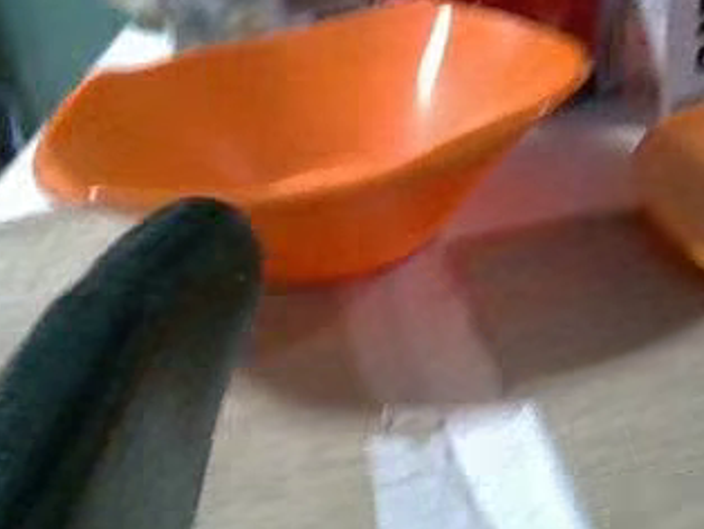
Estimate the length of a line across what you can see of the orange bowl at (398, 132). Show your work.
Actual span ≈ 14.3 cm
Edges: (99, 204), (575, 90)
Apparent span = √((575 − 99)² + (204 − 90)²) = 489 px
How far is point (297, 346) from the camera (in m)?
0.280
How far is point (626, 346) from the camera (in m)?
0.257
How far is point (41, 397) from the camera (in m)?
0.065
